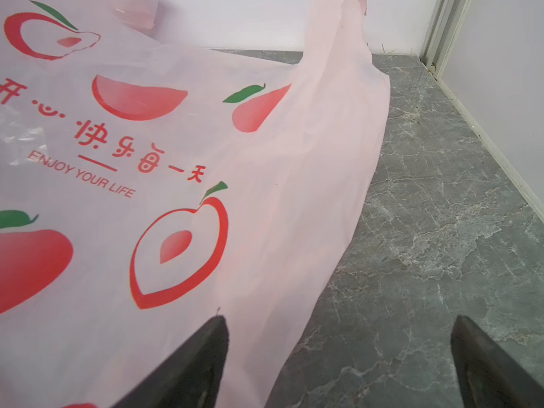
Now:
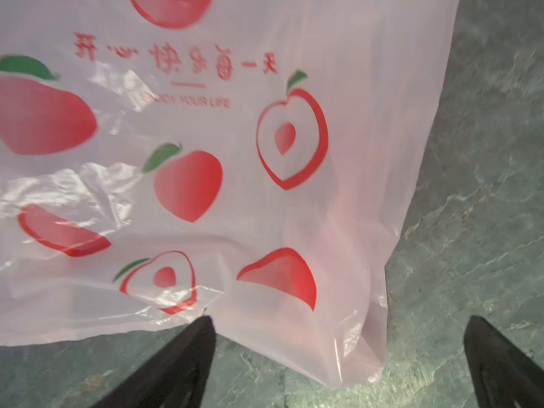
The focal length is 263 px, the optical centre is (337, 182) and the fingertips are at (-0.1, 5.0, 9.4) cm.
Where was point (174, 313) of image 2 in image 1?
out of view
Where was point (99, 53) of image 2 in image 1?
[17, 101]
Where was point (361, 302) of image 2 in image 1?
out of view
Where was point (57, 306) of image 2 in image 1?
out of view
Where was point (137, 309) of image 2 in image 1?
out of view
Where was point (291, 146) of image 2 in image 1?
[176, 256]
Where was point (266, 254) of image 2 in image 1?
out of view
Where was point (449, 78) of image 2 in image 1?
[359, 239]
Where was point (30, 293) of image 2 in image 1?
out of view
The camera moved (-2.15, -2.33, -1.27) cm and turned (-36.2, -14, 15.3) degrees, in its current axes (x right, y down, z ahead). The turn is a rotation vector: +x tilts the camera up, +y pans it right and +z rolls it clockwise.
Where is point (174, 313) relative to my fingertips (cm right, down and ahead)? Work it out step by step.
Match in image 1: out of view, so can't triangulate
Estimated depth ≈ 18.5 cm
Right of the camera ≈ -11.6 cm
Down from the camera ≈ 8.7 cm
From the fingertips = (right, down, depth) - fingertips = (-11.6, 8.7, 18.5) - (-0.1, 5.0, 9.4) = (-11.5, 3.7, 9.1) cm
If I closed now, would that point be between the fingertips? no
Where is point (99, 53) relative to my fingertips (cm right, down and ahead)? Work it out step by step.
Match in image 1: (17, 101)
Lens distortion: small, but non-square pixels can throw off triangulation
Estimated depth ≈ 19.1 cm
Right of the camera ≈ -17.5 cm
Down from the camera ≈ -8.8 cm
From the fingertips = (right, down, depth) - fingertips = (-17.5, -8.8, 19.1) - (-0.1, 5.0, 9.4) = (-17.4, -13.8, 9.7) cm
If I closed now, would that point be between the fingertips? no
